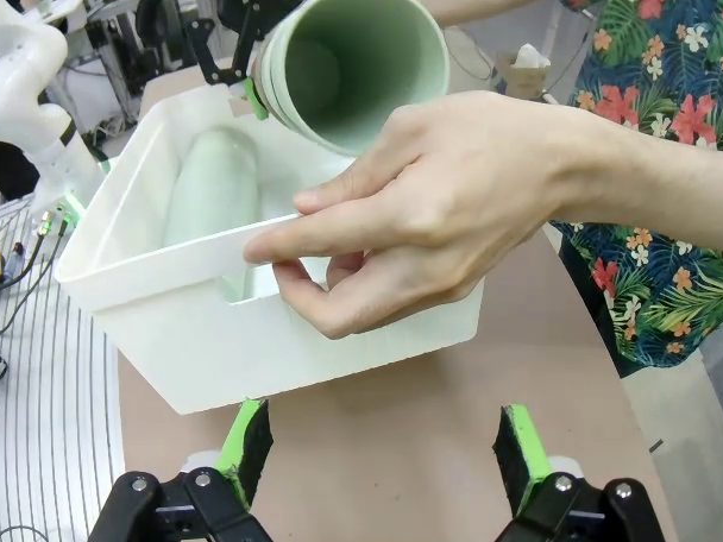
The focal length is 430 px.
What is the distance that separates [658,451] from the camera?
3.949 ft

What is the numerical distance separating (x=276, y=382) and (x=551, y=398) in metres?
0.330

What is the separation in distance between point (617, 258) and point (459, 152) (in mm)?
446

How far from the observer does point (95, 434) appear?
560mm

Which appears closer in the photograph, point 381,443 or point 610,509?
point 610,509

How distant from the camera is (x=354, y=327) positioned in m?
0.181

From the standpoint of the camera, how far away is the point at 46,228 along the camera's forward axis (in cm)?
70.6

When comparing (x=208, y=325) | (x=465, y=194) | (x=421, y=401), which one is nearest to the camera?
(x=465, y=194)

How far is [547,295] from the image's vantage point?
522mm

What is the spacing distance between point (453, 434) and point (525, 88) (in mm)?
2322

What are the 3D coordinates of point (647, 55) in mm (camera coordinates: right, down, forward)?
(295, -224, 332)

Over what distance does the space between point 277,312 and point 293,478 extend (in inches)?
10.20

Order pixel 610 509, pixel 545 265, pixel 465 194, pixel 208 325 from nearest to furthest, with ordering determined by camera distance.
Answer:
pixel 610 509, pixel 465 194, pixel 208 325, pixel 545 265

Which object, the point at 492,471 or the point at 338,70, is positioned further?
the point at 492,471

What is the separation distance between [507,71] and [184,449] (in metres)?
2.390

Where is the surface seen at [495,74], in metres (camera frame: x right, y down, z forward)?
(0.793, -1.167, 2.274)

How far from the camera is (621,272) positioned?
19.20 inches

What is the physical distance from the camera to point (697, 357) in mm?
1402

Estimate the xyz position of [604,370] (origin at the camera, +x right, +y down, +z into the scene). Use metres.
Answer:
(0.301, 0.121, 0.461)

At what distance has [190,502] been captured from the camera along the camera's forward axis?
0.080 m

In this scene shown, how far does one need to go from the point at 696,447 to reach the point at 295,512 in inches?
64.64

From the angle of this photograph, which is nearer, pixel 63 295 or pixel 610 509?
pixel 610 509

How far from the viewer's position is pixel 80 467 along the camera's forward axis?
20.78 inches
